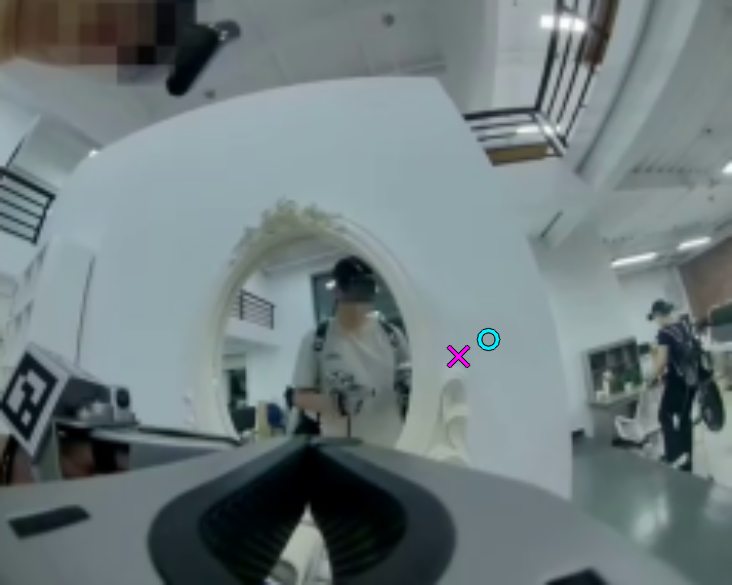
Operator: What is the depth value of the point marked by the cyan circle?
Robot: 44.7cm
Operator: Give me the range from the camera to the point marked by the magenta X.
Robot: 43.6cm
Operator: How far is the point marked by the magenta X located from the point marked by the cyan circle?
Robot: 6.6cm
